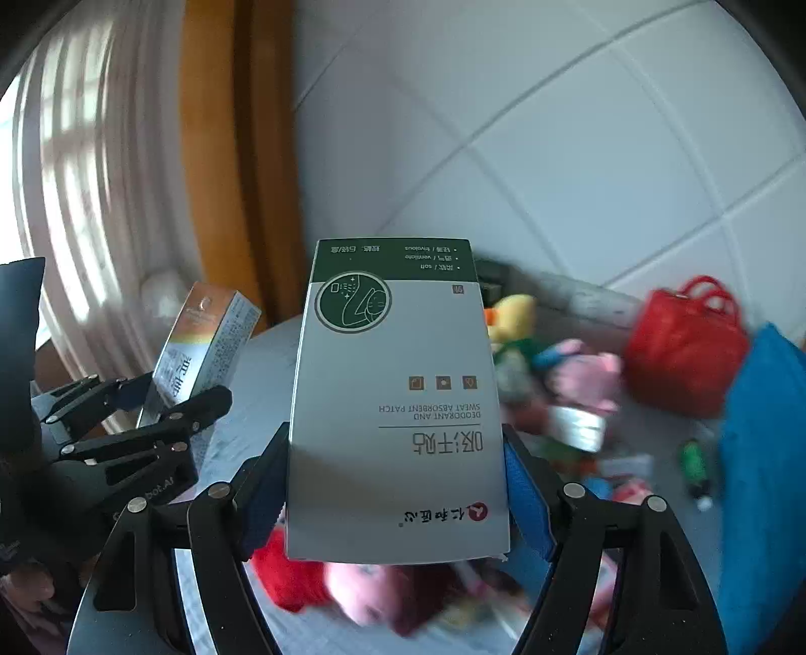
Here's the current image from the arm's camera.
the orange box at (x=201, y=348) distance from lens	6 inches
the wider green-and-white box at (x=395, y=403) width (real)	3 inches
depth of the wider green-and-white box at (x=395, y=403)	4 inches
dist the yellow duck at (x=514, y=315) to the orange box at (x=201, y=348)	19 inches
